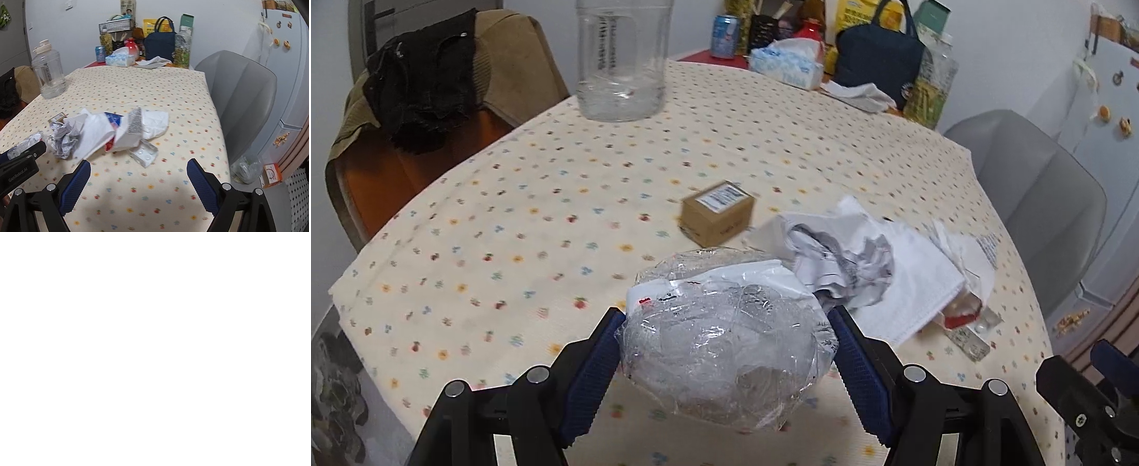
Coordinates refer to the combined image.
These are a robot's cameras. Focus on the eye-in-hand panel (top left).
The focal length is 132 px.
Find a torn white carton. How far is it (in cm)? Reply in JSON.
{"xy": [129, 131], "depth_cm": 19.0}
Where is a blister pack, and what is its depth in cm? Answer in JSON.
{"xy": [144, 154], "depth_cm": 22.2}
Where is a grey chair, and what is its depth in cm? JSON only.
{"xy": [242, 96], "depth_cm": 42.9}
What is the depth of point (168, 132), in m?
0.27
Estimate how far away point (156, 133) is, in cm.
24.3
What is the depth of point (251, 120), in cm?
35.8
